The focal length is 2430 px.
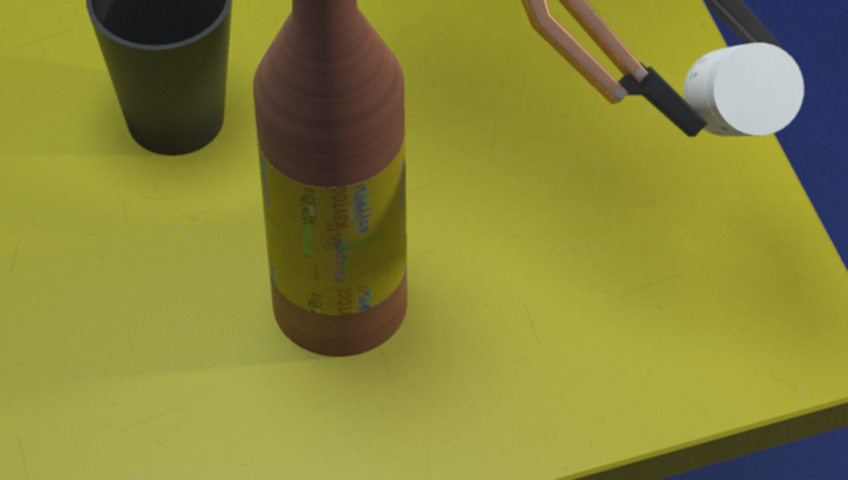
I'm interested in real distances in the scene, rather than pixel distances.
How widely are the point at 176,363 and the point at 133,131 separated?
0.160 metres

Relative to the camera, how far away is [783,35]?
232.1cm

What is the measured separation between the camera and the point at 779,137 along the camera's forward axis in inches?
88.36

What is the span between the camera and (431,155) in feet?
4.681

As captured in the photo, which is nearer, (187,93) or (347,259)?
(347,259)

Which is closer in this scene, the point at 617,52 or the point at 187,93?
the point at 617,52

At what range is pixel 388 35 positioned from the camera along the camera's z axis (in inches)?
58.44

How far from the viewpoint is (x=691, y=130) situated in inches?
49.17

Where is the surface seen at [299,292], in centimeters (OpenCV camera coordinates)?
(-6.7, 2.8, 130.1)

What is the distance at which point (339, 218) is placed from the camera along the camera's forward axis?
124.1cm

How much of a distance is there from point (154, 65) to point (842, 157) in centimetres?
103.1

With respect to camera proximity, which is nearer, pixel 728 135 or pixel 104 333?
pixel 728 135

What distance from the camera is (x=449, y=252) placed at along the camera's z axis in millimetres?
1384

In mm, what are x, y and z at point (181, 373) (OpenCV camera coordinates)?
(-133, 73, 1334)

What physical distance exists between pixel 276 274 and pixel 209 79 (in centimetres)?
13.7

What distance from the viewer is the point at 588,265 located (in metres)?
1.378

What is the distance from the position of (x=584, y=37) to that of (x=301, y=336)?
0.932 feet
